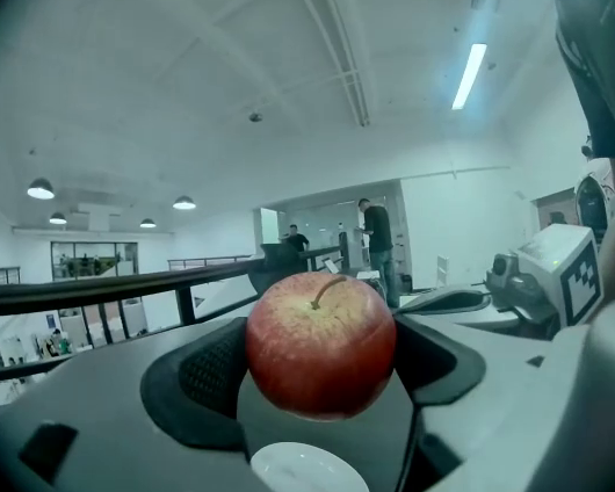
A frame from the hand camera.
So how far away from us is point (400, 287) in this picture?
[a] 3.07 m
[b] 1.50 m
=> a
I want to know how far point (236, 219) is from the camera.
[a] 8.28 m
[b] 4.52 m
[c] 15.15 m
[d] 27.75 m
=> b
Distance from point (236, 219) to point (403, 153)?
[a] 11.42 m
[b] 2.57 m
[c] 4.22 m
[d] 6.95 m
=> c
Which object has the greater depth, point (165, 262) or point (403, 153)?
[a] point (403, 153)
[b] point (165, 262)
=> b
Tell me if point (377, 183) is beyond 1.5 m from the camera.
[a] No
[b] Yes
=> b
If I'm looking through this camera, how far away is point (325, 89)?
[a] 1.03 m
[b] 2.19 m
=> b
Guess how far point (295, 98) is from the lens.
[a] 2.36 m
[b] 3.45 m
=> a
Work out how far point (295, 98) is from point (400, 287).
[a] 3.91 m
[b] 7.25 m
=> a
